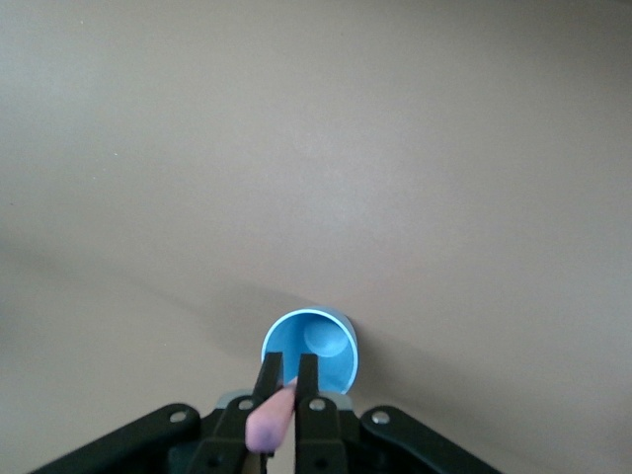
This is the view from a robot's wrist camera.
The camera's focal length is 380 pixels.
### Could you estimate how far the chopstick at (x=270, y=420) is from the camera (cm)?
10.9 cm

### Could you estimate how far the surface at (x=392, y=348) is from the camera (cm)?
40.1 cm

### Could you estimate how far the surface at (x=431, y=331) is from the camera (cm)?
39.6 cm

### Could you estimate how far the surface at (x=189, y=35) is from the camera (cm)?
45.5 cm

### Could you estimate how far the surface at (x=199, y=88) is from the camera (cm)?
45.0 cm

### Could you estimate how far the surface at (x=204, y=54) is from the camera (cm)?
45.1 cm

